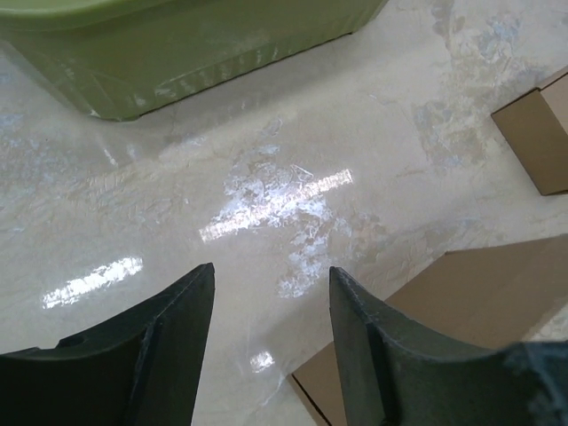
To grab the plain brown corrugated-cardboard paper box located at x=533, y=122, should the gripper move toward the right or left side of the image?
right
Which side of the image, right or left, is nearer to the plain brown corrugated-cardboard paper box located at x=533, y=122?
right
